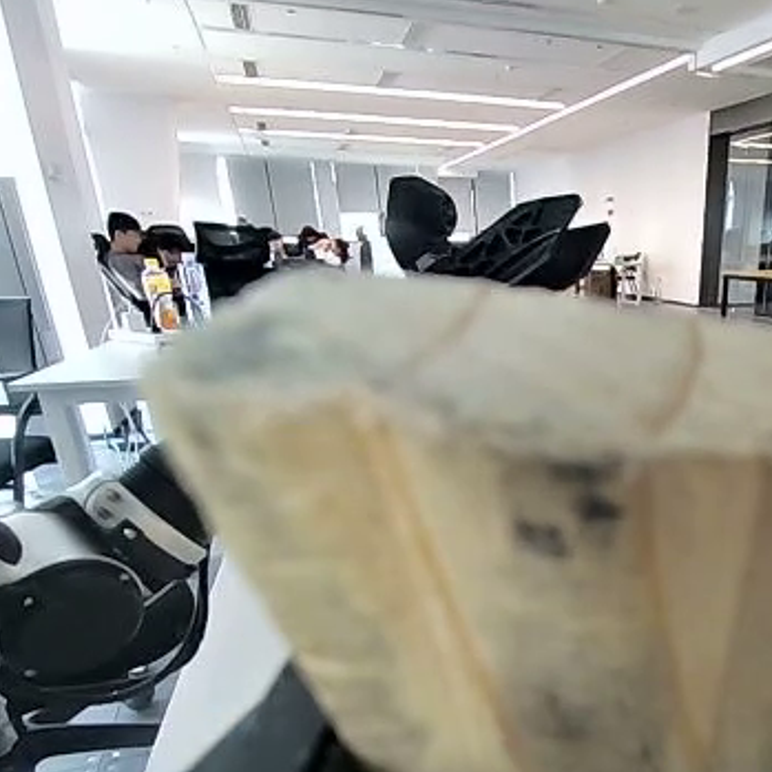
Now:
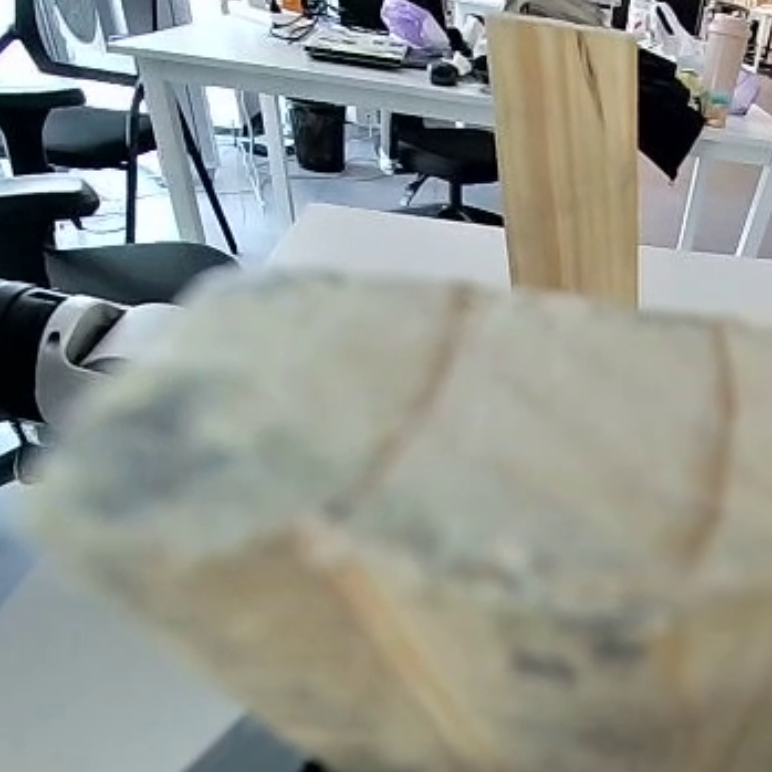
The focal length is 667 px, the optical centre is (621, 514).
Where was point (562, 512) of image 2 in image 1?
moved
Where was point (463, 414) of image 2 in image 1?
moved
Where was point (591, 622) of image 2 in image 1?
moved
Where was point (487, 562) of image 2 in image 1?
moved
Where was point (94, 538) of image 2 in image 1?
on the gripper
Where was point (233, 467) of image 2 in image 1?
on the gripper
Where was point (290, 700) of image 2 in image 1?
on the gripper
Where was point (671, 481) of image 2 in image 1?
moved
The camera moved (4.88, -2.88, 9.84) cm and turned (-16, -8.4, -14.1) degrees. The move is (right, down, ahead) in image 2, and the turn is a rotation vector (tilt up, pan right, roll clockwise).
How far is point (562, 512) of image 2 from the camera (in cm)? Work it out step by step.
Same point in image 1: it moved, so can't triangulate
Depth by eye ≈ 4.7 cm
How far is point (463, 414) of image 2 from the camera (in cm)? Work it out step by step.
Same point in image 1: it moved, so can't triangulate
Depth by eye ≈ 5.0 cm
